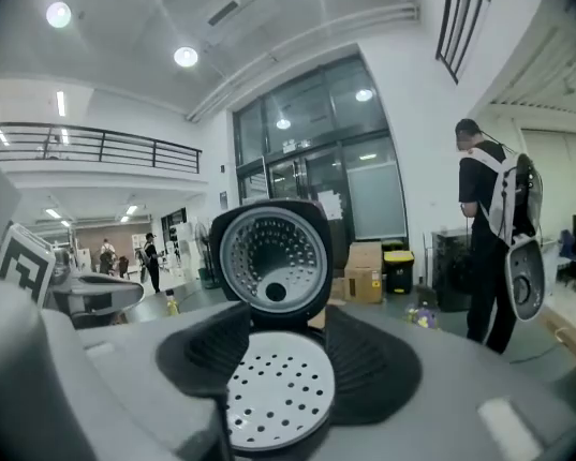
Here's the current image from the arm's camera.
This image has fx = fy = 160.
Q: how about the surface at (416, 233), is it farther than 1 metre from the camera
A: Yep
Q: how about the surface at (392, 121), is it farther than 3.9 metres from the camera
A: Nope
Q: how about the surface at (259, 95), is it farther than 6.4 metres from the camera
A: Nope
Q: how about the surface at (251, 143), is it farther than 5 metres from the camera
A: Nope
Q: how about the surface at (223, 99), is it farther than 2 metres from the camera
A: Yep
